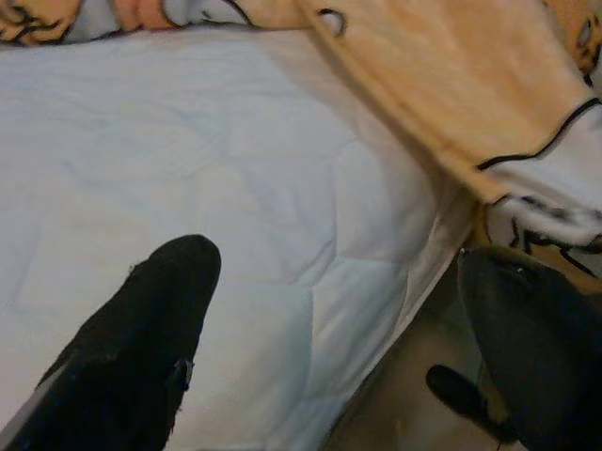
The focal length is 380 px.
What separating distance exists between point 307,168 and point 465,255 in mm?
238

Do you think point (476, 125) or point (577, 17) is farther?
point (577, 17)

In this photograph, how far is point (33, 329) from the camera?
26.3cm

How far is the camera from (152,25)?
43.3 centimetres

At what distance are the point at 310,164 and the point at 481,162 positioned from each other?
0.136 meters

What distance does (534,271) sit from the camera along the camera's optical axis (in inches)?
3.22

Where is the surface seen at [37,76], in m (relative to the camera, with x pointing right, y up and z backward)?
(-0.287, 0.162, -0.412)

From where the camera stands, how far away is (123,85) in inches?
15.58

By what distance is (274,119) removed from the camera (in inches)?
14.06

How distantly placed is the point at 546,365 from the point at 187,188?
0.294 m

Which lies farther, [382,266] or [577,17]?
[577,17]

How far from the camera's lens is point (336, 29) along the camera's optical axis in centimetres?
36.4

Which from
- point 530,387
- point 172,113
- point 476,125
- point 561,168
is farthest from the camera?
point 172,113

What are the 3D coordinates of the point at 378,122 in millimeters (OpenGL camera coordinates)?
(69, 96, -352)

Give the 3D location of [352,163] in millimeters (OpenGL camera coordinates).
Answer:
(43, 56, -336)

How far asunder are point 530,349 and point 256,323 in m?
0.220

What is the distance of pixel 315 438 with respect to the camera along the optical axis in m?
0.302

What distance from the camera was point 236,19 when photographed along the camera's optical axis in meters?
0.420

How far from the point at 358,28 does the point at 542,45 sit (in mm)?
154

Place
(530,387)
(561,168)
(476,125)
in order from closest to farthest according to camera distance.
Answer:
(530,387)
(561,168)
(476,125)

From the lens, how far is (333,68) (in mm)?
389

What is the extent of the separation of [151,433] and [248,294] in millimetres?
215

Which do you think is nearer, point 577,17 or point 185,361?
point 185,361
